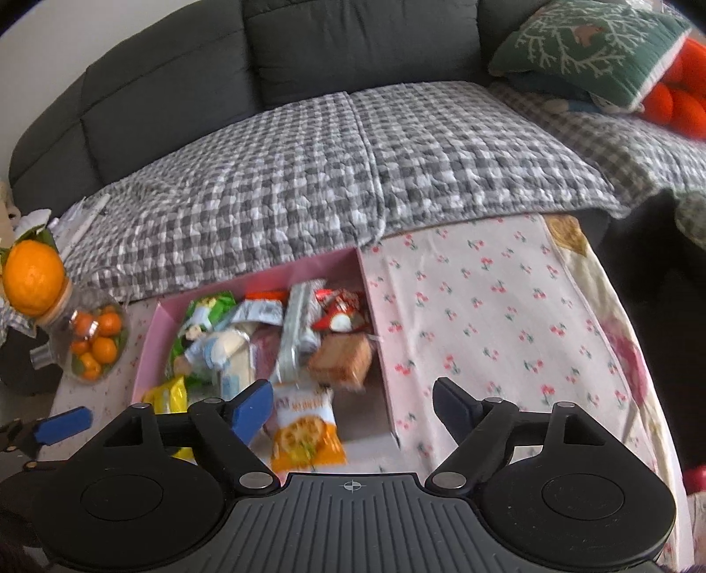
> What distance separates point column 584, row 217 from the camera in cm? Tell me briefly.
In this image, the depth of point column 584, row 217 is roughly 34.6 centimetres.
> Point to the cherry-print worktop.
column 485, row 308
